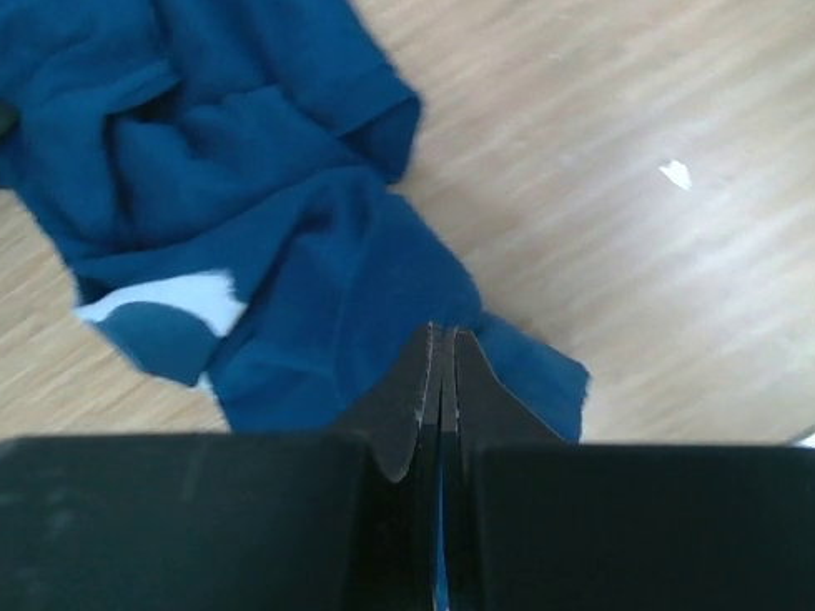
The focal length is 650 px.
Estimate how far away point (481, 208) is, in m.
0.356
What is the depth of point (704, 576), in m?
0.030
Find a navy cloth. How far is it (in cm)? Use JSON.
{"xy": [207, 152], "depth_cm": 35.7}
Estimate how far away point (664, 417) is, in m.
0.352
